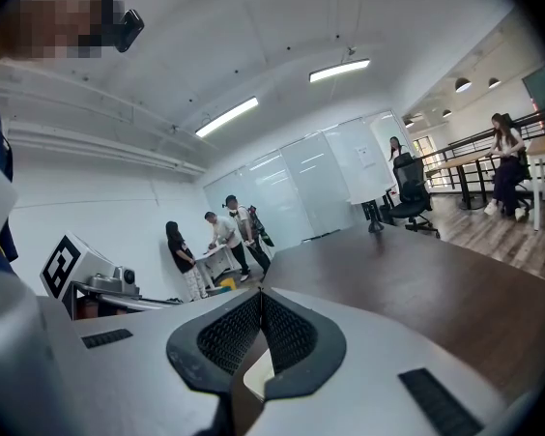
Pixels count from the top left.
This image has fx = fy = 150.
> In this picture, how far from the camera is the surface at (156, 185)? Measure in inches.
Approx. 92.9 in.
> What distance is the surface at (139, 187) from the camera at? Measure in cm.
Approx. 199.4 cm.
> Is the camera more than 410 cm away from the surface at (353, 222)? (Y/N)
N.
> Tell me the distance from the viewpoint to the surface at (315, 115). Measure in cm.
Approx. 284.1 cm.
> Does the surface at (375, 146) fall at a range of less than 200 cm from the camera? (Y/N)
N.
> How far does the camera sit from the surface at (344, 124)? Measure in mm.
Approx. 2769 mm.
